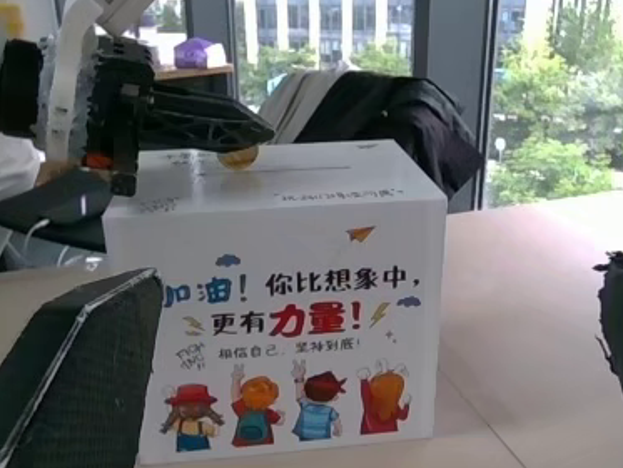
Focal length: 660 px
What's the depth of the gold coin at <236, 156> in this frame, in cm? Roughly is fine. About 36 centimetres from the camera.
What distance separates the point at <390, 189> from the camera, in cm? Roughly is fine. 32 centimetres or so.
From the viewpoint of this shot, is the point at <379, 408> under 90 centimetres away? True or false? true
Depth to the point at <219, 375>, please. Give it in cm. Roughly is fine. I'd estimate 33 centimetres.
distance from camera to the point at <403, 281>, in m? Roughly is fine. I'd say 0.32 metres.
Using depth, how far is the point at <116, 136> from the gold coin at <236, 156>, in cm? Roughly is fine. Somewhere around 7 centimetres.
